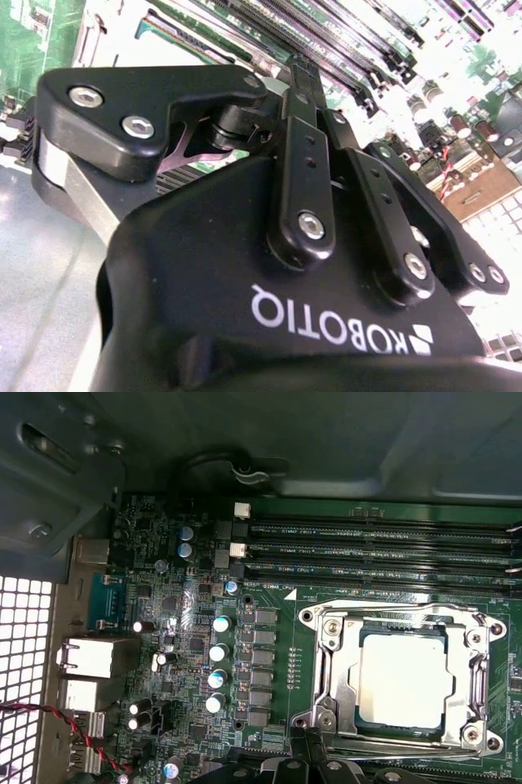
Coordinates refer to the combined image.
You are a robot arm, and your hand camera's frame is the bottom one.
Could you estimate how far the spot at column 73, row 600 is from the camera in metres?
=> approx. 0.16 m
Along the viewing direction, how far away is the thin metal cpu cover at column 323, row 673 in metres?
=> approx. 0.16 m
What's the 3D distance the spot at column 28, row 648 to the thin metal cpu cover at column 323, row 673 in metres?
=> approx. 0.13 m
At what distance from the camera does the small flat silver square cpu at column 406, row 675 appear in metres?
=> approx. 0.16 m
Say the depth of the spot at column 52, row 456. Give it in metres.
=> approx. 0.10 m
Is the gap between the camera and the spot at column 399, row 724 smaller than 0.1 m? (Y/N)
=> N
